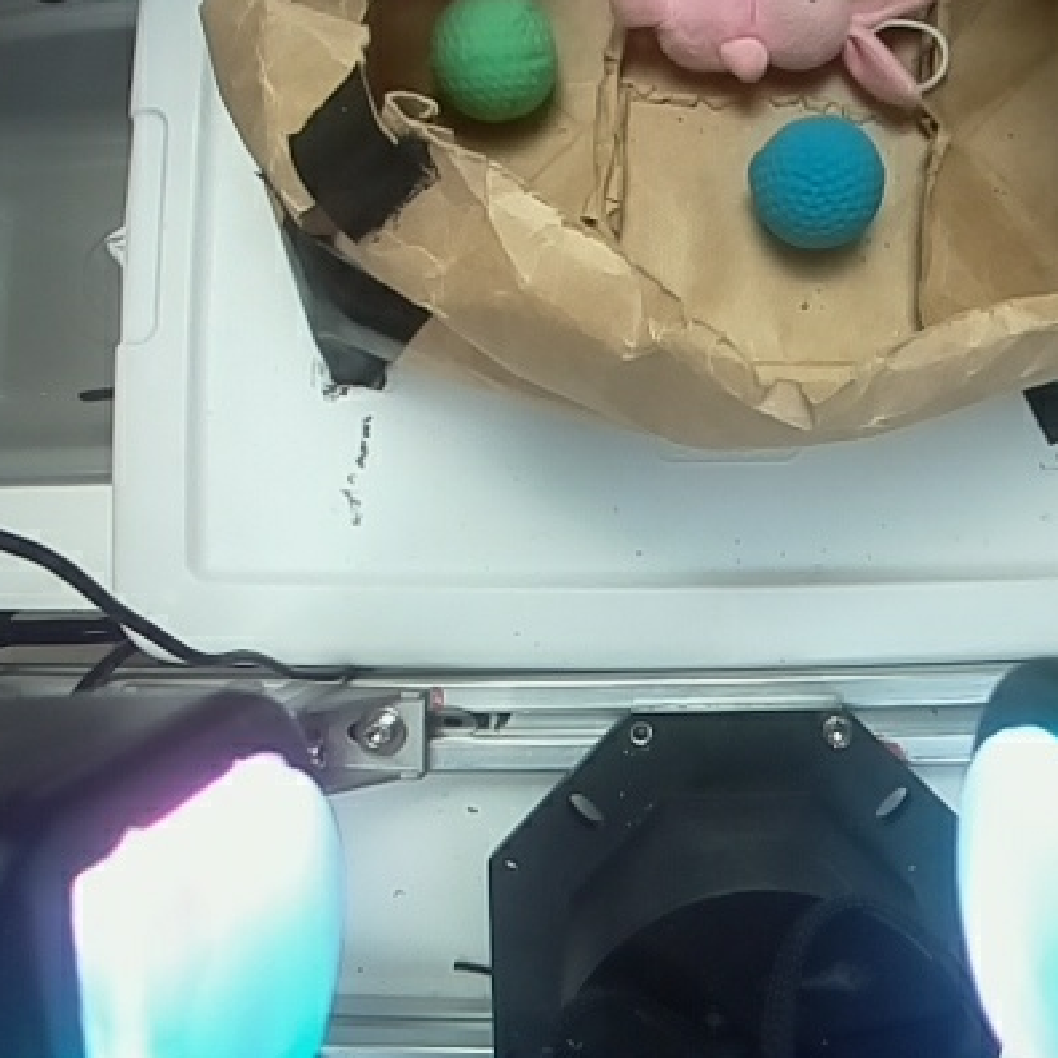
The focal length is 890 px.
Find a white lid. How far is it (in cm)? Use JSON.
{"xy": [744, 516], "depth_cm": 28.8}
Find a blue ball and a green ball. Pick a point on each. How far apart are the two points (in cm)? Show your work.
Blue ball: at (816, 180), depth: about 26.8 cm
Green ball: at (498, 52), depth: about 28.1 cm
Offset across the image: about 10.9 cm
Depth offset = 28.1 - 26.8 = 1.3 cm
Distance = sqrt(offset across the image^2 + depth offset^2) = sqrt(10.9^2 + 1.3^2) = 11.0 cm
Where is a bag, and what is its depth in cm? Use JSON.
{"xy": [687, 354], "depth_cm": 17.1}
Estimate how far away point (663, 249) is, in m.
0.295
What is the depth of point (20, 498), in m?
0.298
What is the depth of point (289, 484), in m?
0.294
